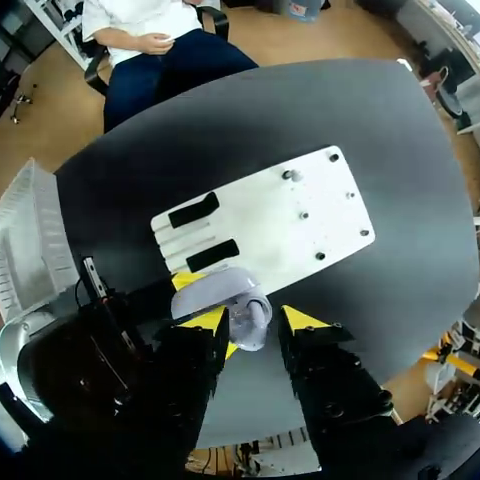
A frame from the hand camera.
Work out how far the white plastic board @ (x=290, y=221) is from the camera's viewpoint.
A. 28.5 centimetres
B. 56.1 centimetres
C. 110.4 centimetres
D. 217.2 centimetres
A. 28.5 centimetres
